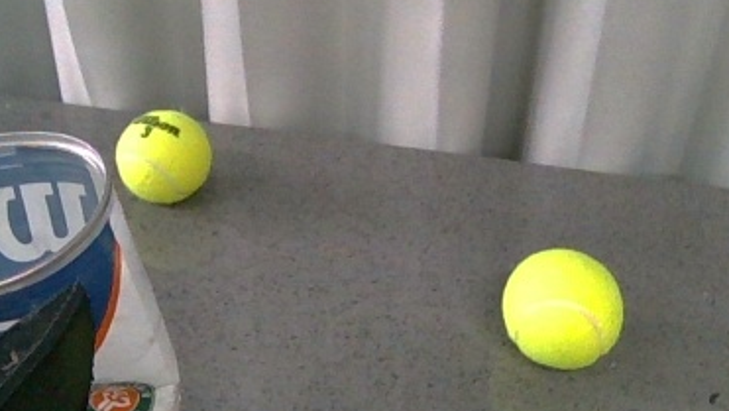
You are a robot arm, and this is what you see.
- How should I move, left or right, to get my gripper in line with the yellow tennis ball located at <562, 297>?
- Right, judging by the image.
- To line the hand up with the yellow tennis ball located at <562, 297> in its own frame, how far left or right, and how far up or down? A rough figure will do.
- Shift 0.11 m right and 0.22 m down.
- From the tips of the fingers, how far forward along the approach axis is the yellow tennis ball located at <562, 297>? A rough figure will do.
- About 0.25 m along the axis.
